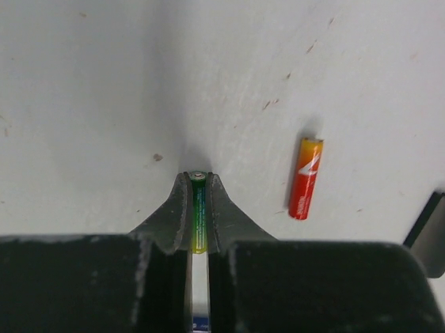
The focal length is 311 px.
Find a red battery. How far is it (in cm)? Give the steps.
Pixel: (304, 178)
Opposite edges: (293, 176), (315, 181)
Apparent span = √((315 − 293)² + (181 − 176)²) = 23 px
True span ≈ 1.1 cm
Distance from the camera = focal length × true span ÷ apparent span = 311 × 1.1 ÷ 23 = 14.9 cm
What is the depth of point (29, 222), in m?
0.148
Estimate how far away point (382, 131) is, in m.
0.160
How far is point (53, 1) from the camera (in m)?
0.117
